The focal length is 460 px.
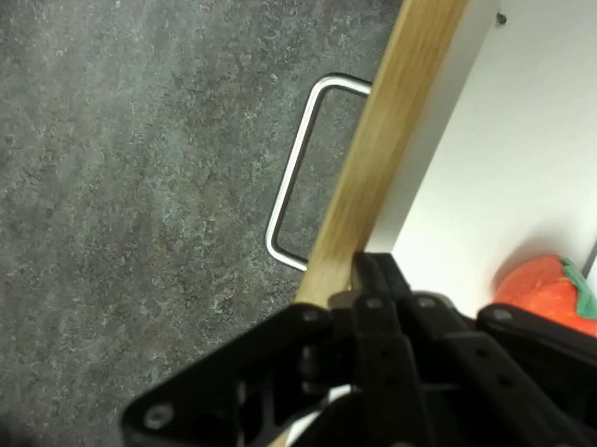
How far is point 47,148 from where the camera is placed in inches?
47.25

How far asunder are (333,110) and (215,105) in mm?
275

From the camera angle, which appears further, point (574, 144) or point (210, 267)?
point (210, 267)

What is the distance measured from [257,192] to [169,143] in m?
0.249

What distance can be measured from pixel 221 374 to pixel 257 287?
1.074 m

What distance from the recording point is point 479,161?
275 mm

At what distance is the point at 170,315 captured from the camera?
1.255 m

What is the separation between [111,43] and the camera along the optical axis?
1070 millimetres

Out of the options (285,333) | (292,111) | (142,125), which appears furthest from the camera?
(142,125)

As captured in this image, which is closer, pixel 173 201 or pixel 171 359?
pixel 173 201

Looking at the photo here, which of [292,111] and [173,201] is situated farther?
[173,201]

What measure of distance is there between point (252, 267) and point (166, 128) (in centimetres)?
40.1

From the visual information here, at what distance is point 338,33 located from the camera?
948 millimetres

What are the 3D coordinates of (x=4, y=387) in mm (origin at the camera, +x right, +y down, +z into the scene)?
(-988, 553, 1506)

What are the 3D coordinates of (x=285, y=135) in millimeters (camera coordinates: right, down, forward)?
(-31, -200, 1037)

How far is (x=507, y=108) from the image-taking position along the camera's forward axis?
10.37 inches

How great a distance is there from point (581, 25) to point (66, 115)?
3.903 ft

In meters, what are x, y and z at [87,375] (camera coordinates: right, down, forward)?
(-0.656, 0.474, 1.403)

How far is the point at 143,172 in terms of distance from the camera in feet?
3.762

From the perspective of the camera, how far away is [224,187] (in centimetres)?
110.7

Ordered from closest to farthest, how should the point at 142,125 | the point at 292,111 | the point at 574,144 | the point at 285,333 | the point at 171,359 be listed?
the point at 285,333 < the point at 574,144 < the point at 292,111 < the point at 142,125 < the point at 171,359

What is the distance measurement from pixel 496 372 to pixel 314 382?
0.049 m

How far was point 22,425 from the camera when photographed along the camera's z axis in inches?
60.79
